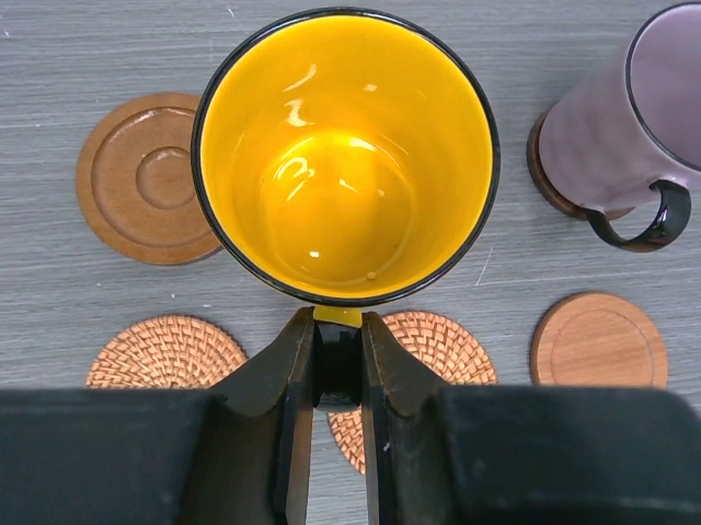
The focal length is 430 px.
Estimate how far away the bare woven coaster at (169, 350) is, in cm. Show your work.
Real size ≈ 8.3 cm
Edges: (101, 351), (242, 351)
Size in the image = 242 − 101 = 141 px
Depth = focal length × real size ÷ size in the image = 430 × 8.3 ÷ 141 = 25.3 cm
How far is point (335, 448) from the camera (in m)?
0.26
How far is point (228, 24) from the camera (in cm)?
28.9
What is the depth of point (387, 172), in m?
0.16
